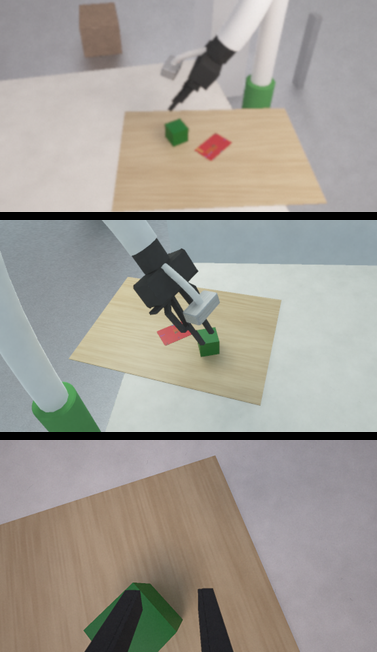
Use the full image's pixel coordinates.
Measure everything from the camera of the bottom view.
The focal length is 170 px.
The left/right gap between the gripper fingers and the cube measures 0.6 inches left.
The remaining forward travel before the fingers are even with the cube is 0.8 inches.
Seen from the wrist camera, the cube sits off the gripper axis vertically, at 1.3 inches down.
